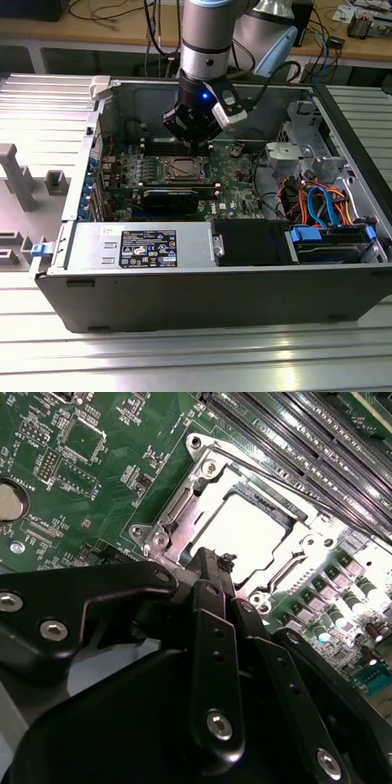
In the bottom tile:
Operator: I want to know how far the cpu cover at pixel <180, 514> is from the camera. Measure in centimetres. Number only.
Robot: 16.9
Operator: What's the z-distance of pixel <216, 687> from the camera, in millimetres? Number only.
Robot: 73
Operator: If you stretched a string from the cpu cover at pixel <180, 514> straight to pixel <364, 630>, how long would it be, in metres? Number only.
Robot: 0.153
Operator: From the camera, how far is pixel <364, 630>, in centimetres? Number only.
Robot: 22.6
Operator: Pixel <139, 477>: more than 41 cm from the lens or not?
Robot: No.
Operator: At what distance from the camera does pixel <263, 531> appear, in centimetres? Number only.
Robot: 17.5
